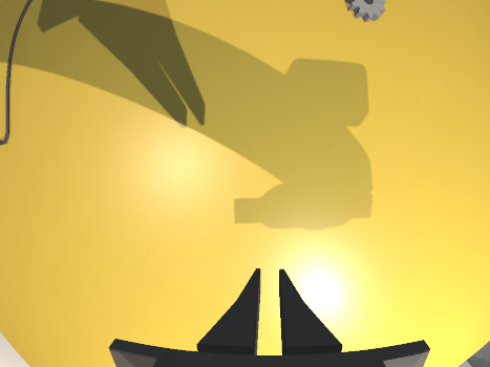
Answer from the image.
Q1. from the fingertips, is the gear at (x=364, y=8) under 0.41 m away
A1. yes

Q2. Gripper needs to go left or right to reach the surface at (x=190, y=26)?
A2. left

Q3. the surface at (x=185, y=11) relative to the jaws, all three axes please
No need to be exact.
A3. left 0.06 m / up 0.17 m / forward 0.07 m

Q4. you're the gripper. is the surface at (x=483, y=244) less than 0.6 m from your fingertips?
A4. yes

